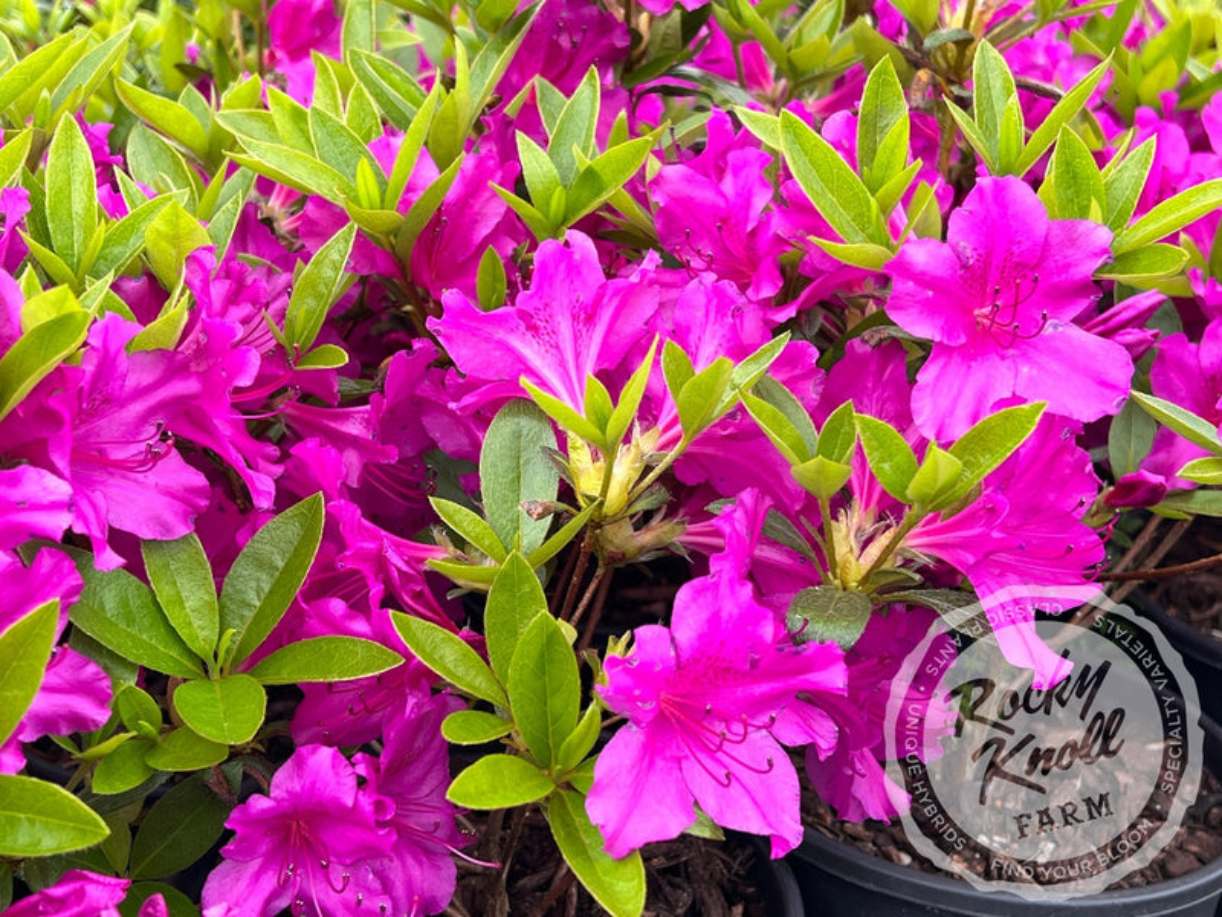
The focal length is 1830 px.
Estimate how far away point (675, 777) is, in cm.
37.6
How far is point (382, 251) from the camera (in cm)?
45.2
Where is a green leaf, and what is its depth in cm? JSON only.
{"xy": [269, 575], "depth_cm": 39.8}
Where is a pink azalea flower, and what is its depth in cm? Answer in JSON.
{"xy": [709, 720], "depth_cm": 38.4}
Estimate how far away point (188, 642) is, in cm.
38.8
